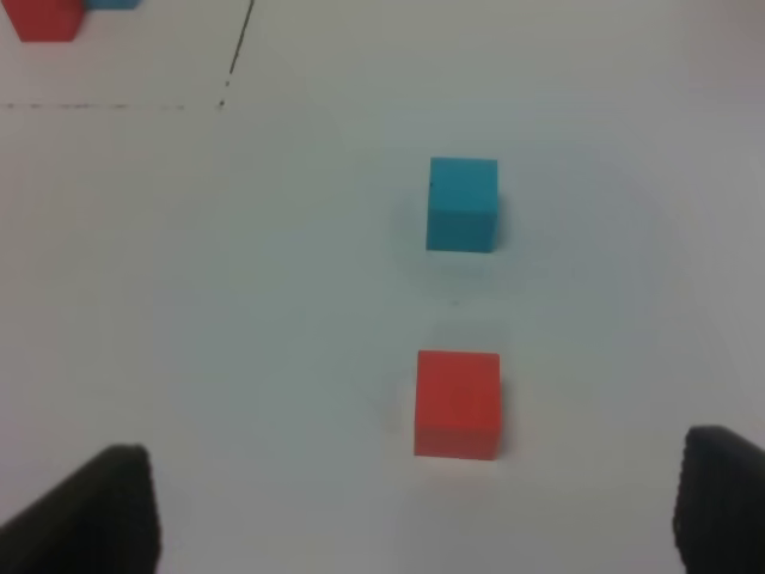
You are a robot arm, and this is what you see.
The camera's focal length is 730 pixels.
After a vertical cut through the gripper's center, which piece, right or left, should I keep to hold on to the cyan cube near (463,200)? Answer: right
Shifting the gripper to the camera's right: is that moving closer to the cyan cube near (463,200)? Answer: yes
